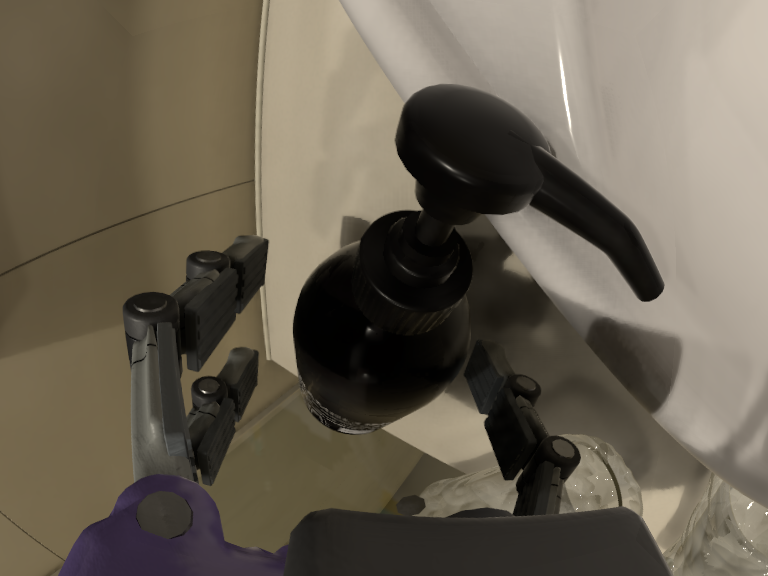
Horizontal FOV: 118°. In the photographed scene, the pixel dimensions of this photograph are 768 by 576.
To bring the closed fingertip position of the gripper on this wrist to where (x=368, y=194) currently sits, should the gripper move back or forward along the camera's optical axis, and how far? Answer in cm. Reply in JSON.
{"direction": "forward", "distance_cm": 4.3}

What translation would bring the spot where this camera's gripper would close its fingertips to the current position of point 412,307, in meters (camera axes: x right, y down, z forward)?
(0.013, -0.023, -0.067)

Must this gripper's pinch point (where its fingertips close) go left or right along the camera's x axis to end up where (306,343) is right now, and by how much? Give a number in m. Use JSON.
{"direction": "left", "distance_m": 0.018}

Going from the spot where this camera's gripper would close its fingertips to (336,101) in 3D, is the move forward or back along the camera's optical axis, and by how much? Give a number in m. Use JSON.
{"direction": "forward", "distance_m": 0.029}

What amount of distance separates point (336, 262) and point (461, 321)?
0.143 feet

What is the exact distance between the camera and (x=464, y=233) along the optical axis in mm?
173

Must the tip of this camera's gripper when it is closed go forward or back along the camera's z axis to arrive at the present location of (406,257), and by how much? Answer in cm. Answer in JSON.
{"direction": "back", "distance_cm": 6.8}

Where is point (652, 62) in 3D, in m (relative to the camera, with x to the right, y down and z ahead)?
(0.095, -0.080, 0.090)

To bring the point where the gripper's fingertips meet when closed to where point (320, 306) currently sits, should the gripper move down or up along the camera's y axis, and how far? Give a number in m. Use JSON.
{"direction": "up", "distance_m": 0.022}

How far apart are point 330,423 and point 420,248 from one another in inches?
5.09

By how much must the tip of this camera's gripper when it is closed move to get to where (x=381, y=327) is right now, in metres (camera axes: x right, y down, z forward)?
(0.006, -0.017, -0.054)

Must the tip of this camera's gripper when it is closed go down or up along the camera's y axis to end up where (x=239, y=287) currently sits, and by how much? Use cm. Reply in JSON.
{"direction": "up", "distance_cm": 2.8}

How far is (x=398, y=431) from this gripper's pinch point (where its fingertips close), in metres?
0.138

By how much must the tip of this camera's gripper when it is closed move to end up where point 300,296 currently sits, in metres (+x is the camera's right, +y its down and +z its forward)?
(-0.022, -0.025, -0.028)

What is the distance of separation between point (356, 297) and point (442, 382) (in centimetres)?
4.2

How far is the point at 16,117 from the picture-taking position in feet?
0.299

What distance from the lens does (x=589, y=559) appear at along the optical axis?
0.064ft

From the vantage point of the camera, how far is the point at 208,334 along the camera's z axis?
9.4 cm

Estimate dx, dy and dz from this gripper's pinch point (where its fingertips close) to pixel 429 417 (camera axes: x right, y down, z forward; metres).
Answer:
(0.037, 0.059, 0.087)

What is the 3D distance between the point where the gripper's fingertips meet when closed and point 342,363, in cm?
4.6
